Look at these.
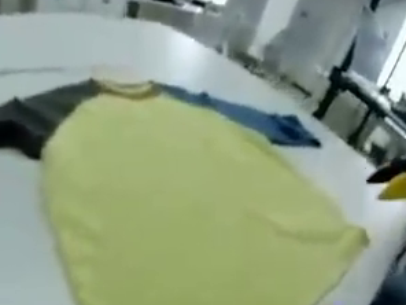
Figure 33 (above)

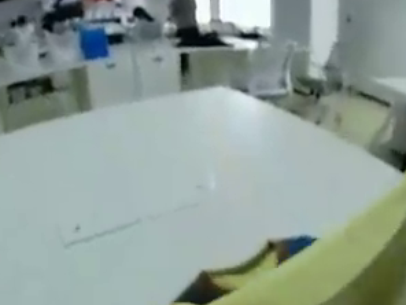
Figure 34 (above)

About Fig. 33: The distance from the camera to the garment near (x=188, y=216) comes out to 273 mm.
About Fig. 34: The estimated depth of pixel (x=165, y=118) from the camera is 846 mm.
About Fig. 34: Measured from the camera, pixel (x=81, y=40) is 2096 mm away.
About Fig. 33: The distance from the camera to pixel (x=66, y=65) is 487 mm.
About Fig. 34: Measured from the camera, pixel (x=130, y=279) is 338 mm away.
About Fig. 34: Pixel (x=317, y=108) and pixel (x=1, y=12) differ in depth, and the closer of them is pixel (x=317, y=108).
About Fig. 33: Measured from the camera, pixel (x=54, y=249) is 190 mm away.
